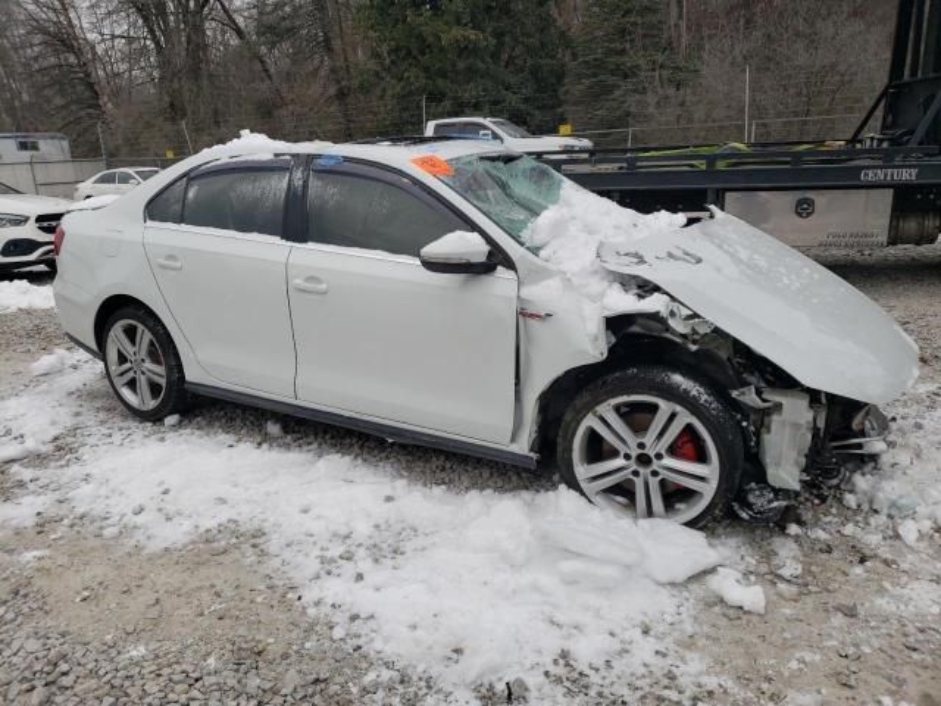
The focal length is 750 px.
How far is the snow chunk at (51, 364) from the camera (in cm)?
580.7
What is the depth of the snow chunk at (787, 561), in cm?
303.7
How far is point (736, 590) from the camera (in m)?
2.81
